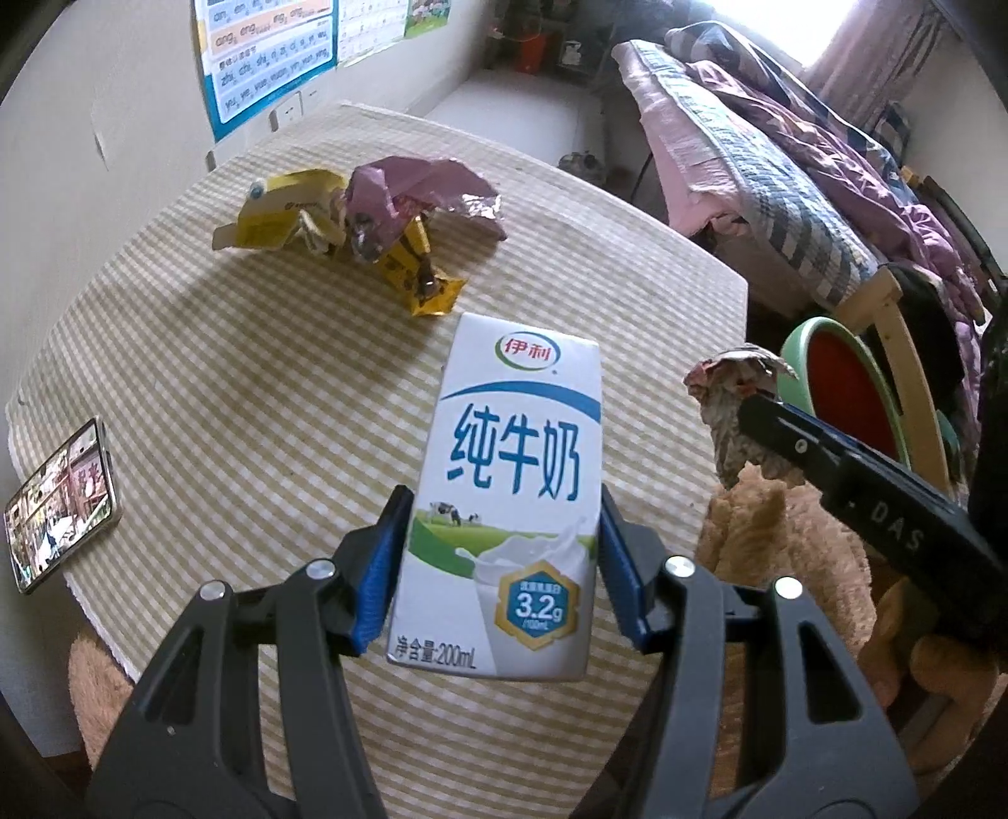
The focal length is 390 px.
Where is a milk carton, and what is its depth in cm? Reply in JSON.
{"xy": [495, 595], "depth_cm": 8.7}
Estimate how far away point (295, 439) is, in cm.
18.8
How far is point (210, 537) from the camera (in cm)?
15.3
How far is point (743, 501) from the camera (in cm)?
19.1
